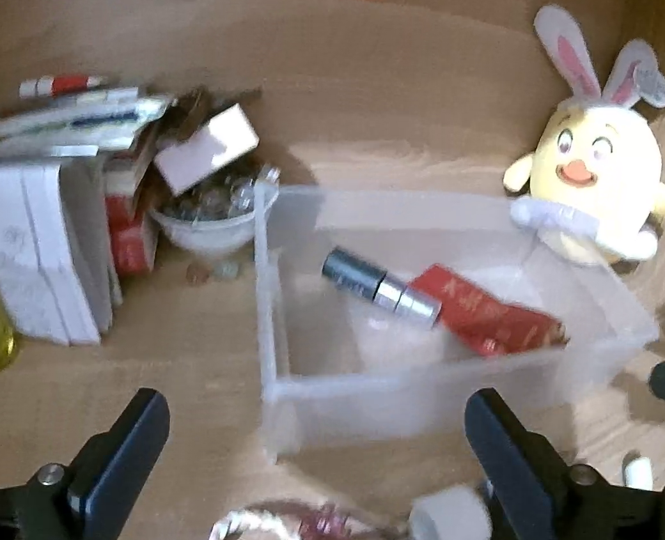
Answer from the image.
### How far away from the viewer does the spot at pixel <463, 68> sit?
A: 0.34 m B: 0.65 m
A

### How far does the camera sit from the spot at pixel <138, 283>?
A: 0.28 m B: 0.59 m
A

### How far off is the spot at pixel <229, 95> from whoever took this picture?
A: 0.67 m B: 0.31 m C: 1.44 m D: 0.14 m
B

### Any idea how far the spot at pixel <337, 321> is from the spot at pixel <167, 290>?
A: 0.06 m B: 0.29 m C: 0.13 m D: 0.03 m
C

